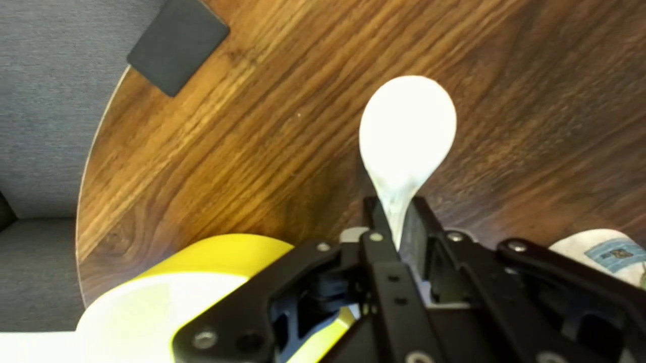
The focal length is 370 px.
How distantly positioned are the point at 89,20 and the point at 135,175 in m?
0.76

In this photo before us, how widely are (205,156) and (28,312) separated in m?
1.21

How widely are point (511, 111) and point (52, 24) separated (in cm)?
94.4

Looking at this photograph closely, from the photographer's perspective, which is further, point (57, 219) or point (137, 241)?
point (57, 219)

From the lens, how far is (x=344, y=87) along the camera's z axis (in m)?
0.18

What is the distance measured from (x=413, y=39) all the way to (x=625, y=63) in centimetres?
9.9

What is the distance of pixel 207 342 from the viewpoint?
0.268ft

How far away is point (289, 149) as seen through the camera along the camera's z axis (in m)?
0.21

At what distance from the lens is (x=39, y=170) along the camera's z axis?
100.3 cm

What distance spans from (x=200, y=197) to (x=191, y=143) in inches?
1.47

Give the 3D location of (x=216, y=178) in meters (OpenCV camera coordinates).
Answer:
(-0.064, -0.003, 0.219)

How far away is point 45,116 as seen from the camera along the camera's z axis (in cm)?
90.8

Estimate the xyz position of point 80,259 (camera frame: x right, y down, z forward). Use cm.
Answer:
(-17.5, 5.5, 26.4)

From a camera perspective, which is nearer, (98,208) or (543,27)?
(543,27)

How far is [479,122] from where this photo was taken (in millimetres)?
191

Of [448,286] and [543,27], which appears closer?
[448,286]

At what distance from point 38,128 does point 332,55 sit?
104.4 cm

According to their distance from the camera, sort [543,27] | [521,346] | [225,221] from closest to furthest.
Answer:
[521,346] → [543,27] → [225,221]

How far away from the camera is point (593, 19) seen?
0.16 m

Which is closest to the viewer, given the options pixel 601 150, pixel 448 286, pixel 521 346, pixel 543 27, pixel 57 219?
pixel 521 346

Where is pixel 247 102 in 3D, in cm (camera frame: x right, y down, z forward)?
(-4.0, -4.2, 19.2)

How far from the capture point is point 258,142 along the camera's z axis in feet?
0.67

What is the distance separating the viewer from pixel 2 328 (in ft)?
3.63
